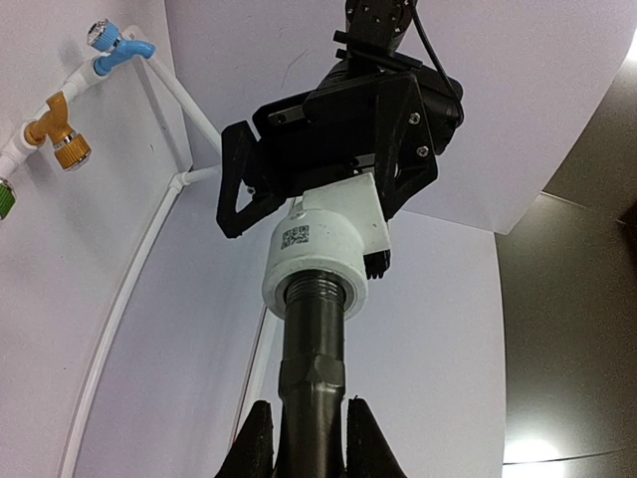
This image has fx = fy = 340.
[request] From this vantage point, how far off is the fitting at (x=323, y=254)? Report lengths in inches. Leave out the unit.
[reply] 4.5
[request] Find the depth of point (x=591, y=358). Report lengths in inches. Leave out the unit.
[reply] 30.8
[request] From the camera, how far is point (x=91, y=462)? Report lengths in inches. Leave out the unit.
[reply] 19.9
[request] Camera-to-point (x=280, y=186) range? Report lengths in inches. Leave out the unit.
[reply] 9.3
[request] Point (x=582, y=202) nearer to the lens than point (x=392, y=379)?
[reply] no
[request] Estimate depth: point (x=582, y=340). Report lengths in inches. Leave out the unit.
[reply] 32.1
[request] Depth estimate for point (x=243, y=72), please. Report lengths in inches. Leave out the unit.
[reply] 27.3
